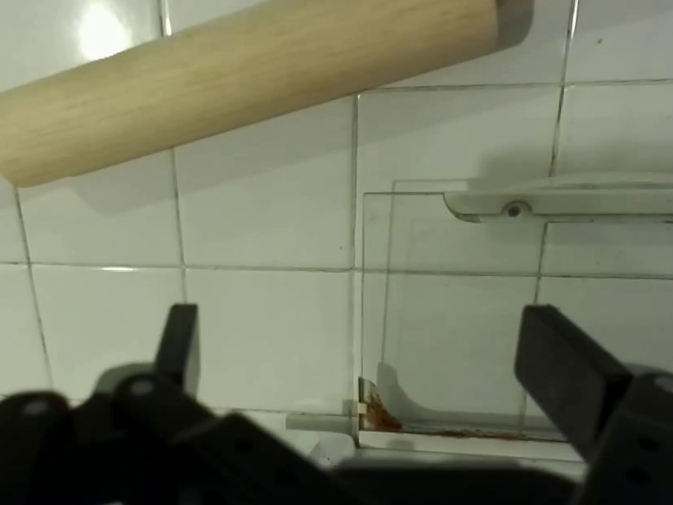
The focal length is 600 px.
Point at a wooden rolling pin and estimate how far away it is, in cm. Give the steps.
Pixel: (248, 69)
Edges: (263, 1), (295, 111)
Apparent span = sqrt((295 - 263)**2 + (111 - 1)**2) = 115 px
Real span ~ 5.5 cm
Depth = focal length * real span / apparent span = 600 * 5.5 / 115 = 28.7 cm
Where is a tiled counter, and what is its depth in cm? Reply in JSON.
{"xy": [108, 340], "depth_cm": 42.9}
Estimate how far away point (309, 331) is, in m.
0.400
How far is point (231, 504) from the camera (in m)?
0.084
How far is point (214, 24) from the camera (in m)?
0.304
